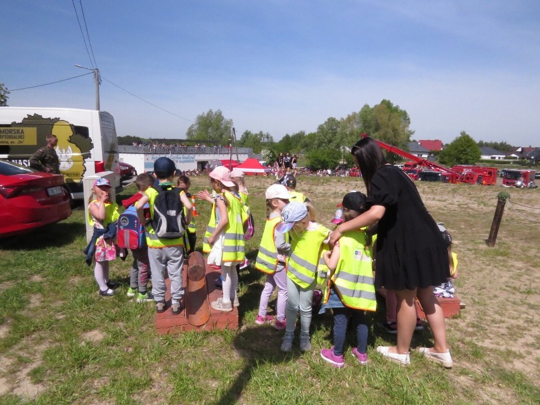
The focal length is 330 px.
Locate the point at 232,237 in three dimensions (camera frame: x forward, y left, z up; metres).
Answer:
(3.42, 0.39, -0.37)

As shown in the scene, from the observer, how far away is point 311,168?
158ft

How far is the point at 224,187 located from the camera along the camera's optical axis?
3.51m

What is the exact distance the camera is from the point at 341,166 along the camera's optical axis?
47.7 meters

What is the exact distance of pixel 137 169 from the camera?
37.0 metres

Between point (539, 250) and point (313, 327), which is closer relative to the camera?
point (313, 327)

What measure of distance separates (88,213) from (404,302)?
154 inches

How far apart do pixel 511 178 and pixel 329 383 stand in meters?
29.5

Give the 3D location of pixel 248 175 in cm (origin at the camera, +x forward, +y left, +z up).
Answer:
(2489, 164, 200)

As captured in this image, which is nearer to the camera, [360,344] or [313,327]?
[360,344]

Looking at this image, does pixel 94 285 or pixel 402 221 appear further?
pixel 94 285

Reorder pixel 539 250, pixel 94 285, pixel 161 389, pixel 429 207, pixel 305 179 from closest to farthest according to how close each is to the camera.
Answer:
1. pixel 161 389
2. pixel 94 285
3. pixel 539 250
4. pixel 429 207
5. pixel 305 179

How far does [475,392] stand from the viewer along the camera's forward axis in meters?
2.67

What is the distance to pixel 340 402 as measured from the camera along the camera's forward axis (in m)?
2.52

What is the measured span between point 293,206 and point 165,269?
178cm

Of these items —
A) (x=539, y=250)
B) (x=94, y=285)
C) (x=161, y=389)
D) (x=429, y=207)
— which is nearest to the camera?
(x=161, y=389)

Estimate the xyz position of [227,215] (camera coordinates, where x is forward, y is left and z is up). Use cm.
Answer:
(335, 43, -13)

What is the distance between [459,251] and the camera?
6.88m

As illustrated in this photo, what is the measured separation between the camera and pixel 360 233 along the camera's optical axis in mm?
2822

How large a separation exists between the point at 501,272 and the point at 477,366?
3.35 meters

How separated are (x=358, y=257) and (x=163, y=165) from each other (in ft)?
6.84

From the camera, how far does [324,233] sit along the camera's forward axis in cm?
293

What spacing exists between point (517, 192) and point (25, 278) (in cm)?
2357
